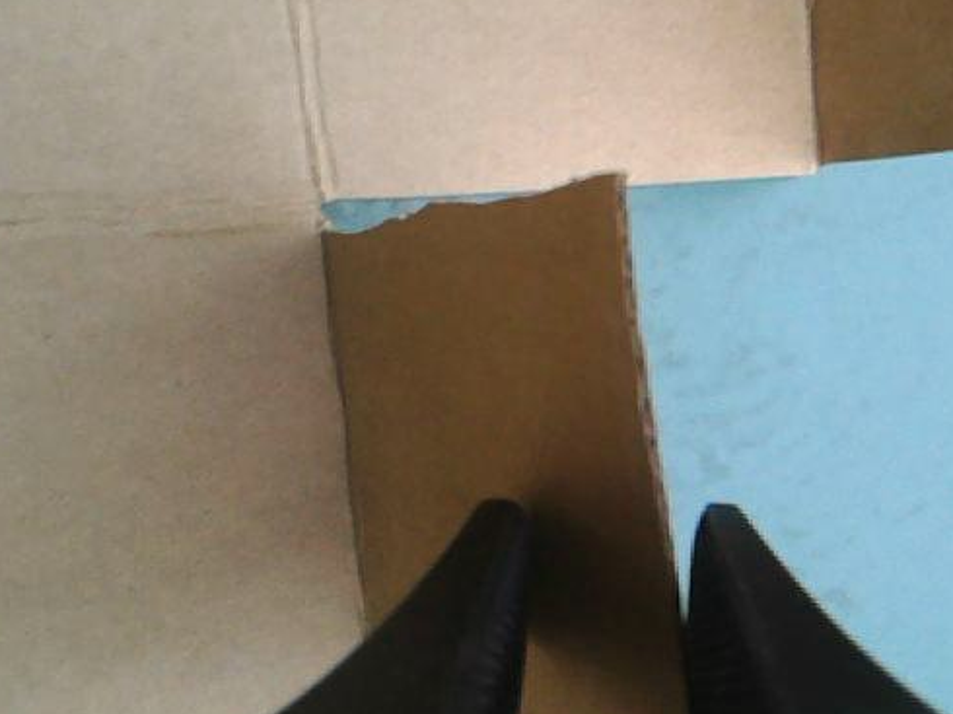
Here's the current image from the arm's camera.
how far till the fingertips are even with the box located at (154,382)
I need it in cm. Around 3.7 centimeters to go.
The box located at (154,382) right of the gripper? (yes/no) no
